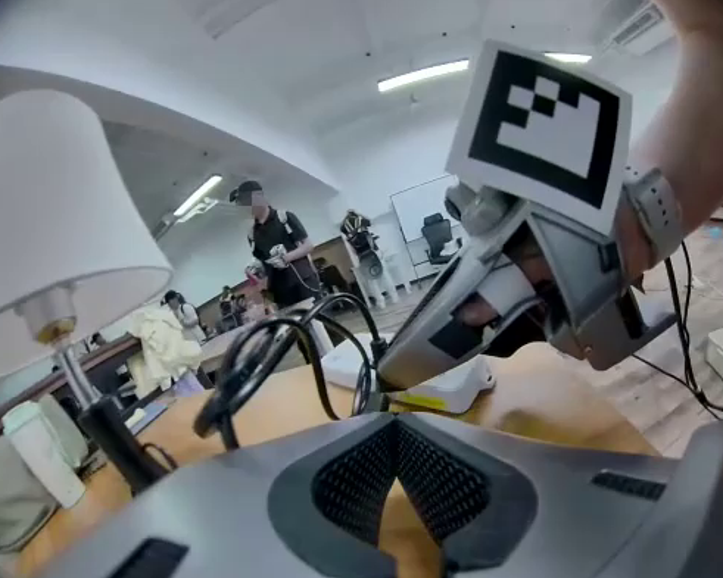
larger camera distance pixel [585, 236] or pixel [474, 387] ... pixel [474, 387]
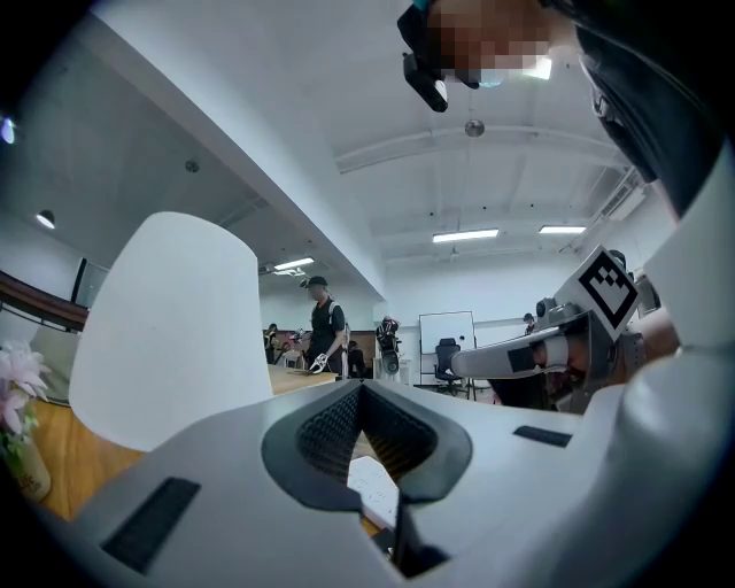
larger camera distance pixel [373, 402] or pixel [335, 138] ... pixel [335, 138]
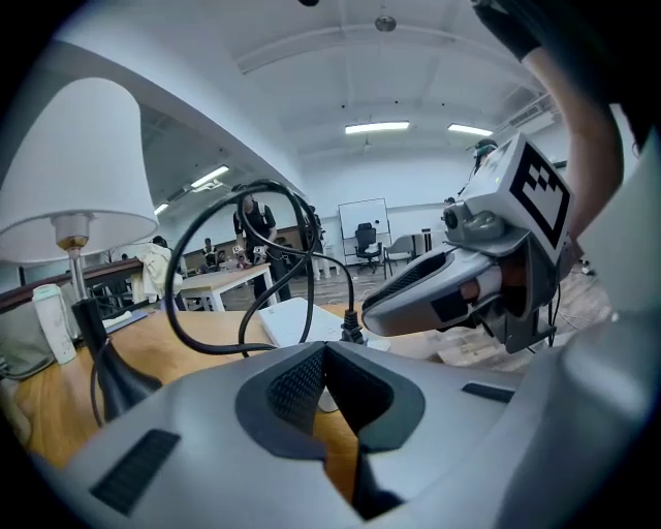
larger camera distance pixel [411, 290] or pixel [263, 232] ... pixel [263, 232]
